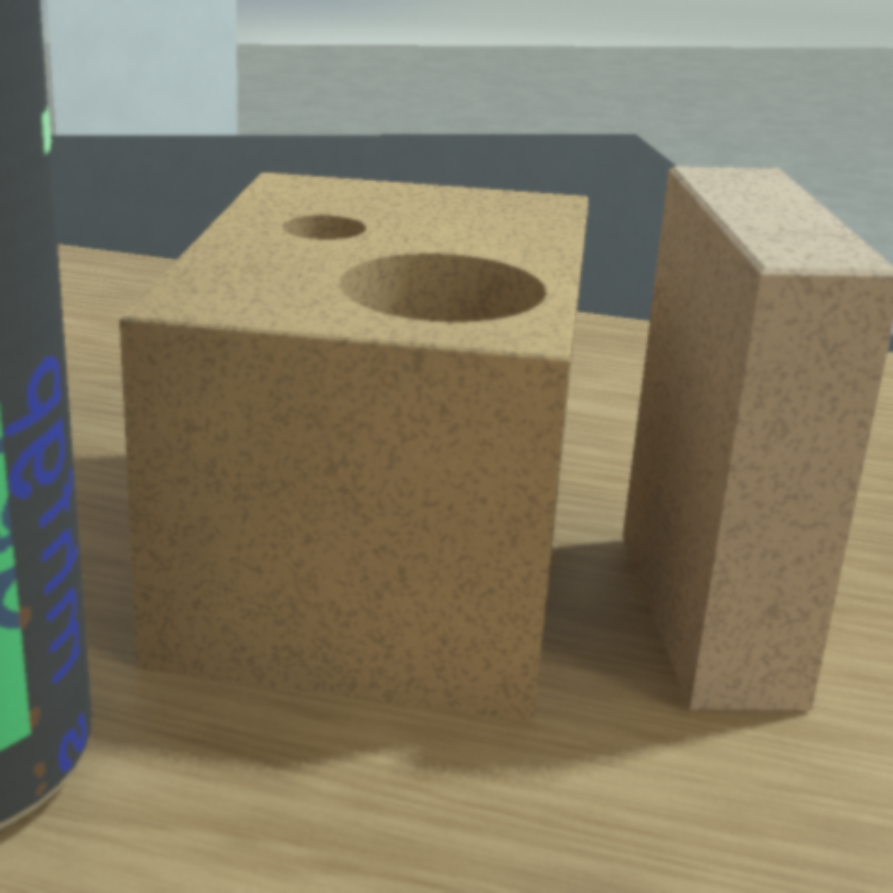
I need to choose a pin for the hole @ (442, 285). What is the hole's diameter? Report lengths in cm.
4 cm
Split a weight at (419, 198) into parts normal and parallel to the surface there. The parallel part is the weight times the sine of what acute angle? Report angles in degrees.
0 degrees
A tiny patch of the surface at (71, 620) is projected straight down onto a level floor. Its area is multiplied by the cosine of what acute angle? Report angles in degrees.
90 degrees
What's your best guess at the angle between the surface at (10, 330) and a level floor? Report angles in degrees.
90 degrees
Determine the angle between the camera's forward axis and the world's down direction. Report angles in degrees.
64 degrees
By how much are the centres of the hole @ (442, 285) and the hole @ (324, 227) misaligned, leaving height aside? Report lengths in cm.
4 cm
